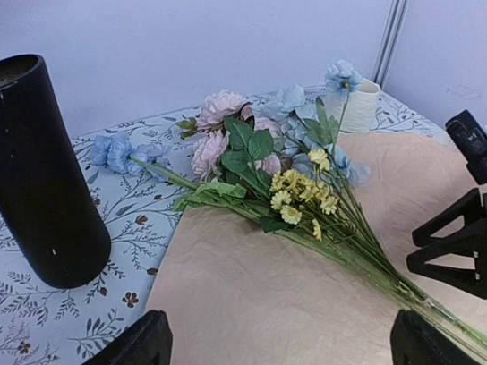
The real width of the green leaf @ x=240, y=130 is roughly 2.8cm.
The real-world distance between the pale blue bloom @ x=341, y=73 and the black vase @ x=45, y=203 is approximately 41.2cm.
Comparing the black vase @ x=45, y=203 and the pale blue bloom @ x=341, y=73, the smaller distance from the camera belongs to the black vase.
